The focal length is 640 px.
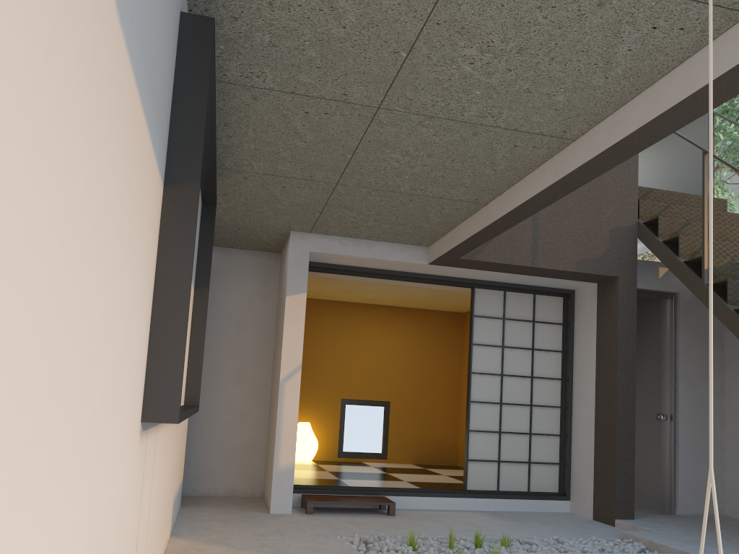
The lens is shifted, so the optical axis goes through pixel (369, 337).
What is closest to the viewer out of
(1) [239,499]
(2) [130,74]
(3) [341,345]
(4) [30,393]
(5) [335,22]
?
(4) [30,393]

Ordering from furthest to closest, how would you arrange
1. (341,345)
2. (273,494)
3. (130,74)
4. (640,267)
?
(341,345) > (640,267) > (273,494) > (130,74)

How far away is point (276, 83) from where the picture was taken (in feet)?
8.91

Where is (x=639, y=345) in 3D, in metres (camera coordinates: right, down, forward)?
(2.45, 0.08, 5.78)

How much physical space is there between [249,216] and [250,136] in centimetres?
146

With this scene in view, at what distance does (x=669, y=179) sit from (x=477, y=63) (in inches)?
204

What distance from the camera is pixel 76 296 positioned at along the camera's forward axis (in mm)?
941

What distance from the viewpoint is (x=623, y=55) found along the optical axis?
2.36 m

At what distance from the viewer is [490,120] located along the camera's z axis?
2947 millimetres

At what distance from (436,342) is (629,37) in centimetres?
642

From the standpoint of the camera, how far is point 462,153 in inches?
131

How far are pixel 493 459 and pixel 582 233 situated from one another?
2.12 meters

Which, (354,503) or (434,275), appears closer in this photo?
(354,503)

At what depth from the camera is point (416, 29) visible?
227 centimetres

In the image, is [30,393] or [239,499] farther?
[239,499]

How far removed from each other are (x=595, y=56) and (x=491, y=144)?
2.83 feet

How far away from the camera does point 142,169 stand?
1.48 m

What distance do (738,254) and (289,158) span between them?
370cm

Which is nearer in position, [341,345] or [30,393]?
[30,393]

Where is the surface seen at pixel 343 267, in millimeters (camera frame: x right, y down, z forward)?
(-220, -596, 5479)

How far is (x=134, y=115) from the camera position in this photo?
1313 mm

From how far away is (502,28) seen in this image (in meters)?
2.24

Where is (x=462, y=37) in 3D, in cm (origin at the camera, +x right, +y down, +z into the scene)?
(34, -108, 230)
